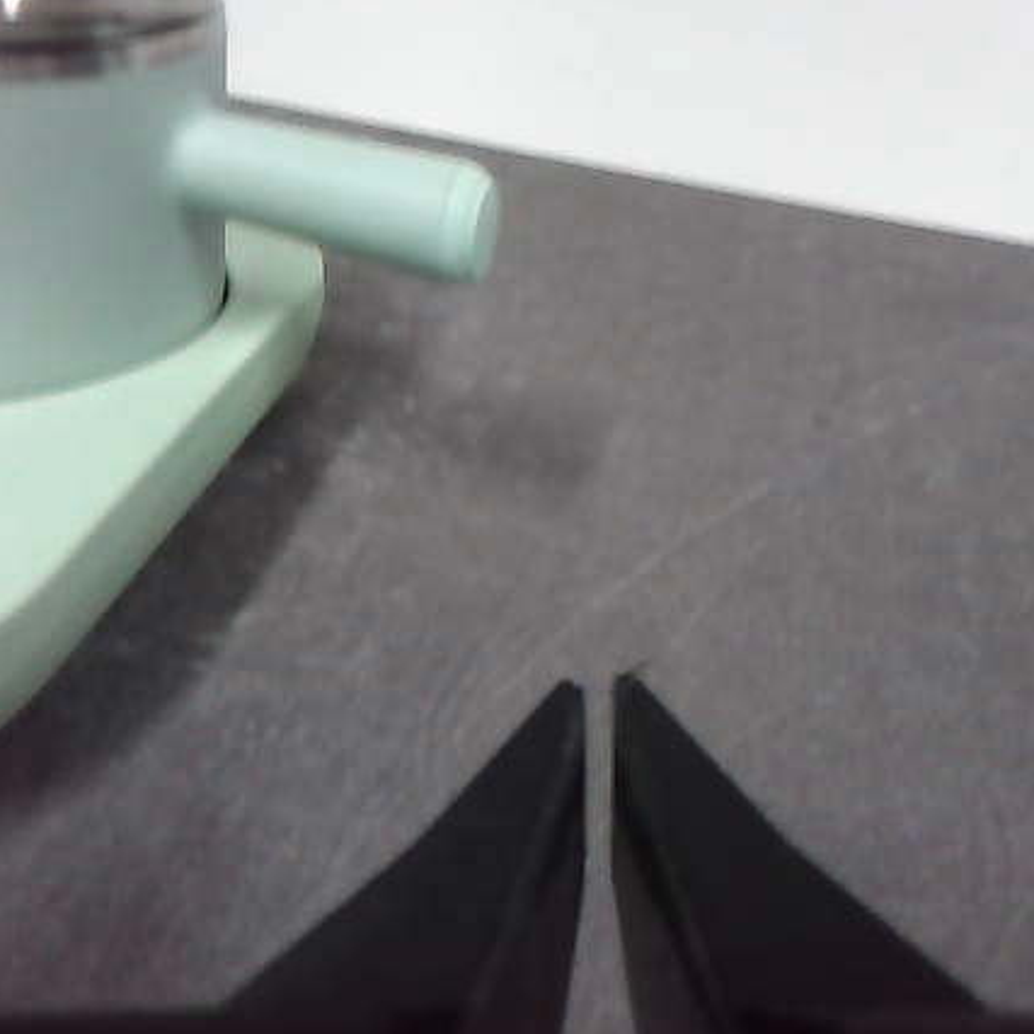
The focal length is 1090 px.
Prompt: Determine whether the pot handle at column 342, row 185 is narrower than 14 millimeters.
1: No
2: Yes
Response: 1

